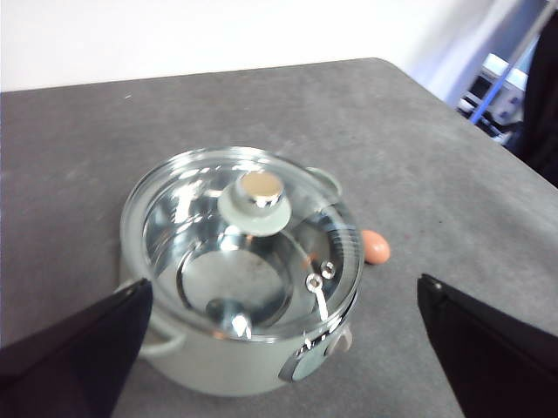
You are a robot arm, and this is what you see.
Query: Interpolating halfway from the egg @ (377, 247) toward the lid @ (268, 267), is the new point to the right or left of where you started?
Result: Left.
Query: Starting at the egg @ (377, 247) in the picture, which horizontal direction leads toward the lid @ (268, 267), left or right?
Result: Left.
